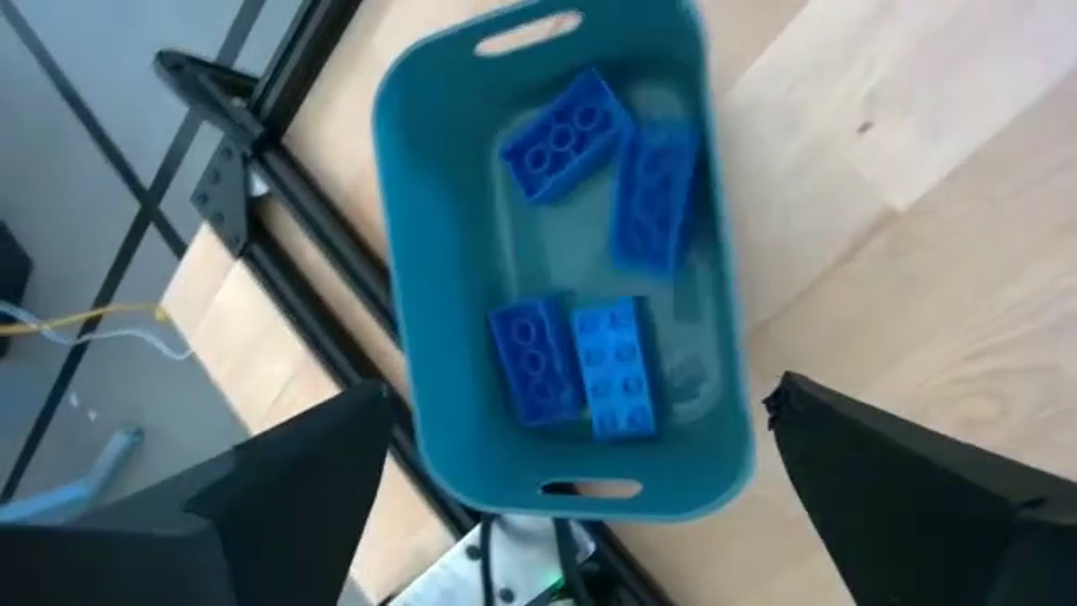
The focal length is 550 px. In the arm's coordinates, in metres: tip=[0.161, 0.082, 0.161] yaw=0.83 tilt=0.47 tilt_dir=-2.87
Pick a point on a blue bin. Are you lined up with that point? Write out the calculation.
Blue bin: pixel (564, 253)
Spot straight below the gripper: (703, 312)
Error right in the picture: about -0.072 m
Error up in the picture: about 0.029 m
Picture right, in the arm's axes = (cos(yaw), sin(yaw)) = (cos(0.83), sin(0.83)) = (0.675, 0.738)
Picture up, in the arm's axes = (-sin(yaw), cos(yaw)) = (-0.738, 0.675)
Move = error right * picture right + error up * picture up = -0.072 * (0.675, 0.738) + 0.029 * (-0.738, 0.675) = (-0.070, -0.034) m
Target = tip + move = (0.161, 0.082) + (-0.070, -0.034) = (0.091, 0.048) m
Length of the move = sqrt((-0.070)^2 + (-0.034)^2) = 0.078 m
Lined up (within 0.02 m)? 0.078 >= 0.02, so no
